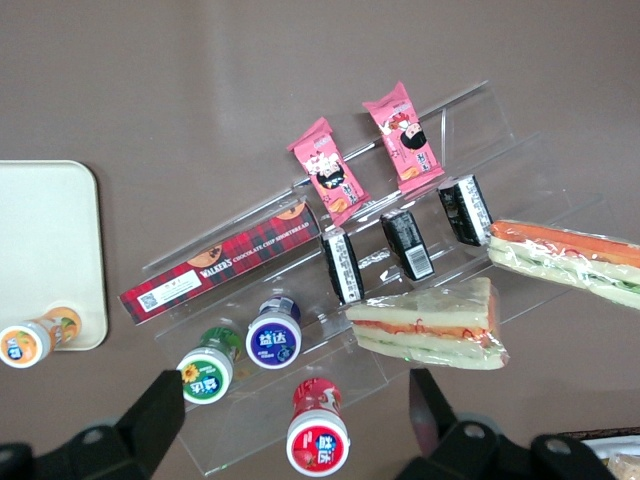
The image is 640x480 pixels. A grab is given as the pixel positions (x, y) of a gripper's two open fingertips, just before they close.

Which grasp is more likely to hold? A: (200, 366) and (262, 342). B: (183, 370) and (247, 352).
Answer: B

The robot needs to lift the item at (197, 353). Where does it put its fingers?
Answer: [[189, 372], [242, 357]]

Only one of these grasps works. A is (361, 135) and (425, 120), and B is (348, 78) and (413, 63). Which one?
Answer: A

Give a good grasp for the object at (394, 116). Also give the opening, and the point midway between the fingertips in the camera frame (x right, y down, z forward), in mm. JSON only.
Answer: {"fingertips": [[373, 161], [428, 130]], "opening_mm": 80, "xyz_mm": [99, -122, 497]}

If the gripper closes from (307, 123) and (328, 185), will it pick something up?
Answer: No

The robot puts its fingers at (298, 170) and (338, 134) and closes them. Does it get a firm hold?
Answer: Yes

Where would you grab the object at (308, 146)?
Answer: [[291, 172], [344, 136]]

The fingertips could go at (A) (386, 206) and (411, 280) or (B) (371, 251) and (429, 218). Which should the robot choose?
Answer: B

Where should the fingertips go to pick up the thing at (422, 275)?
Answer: [[377, 248], [430, 241]]

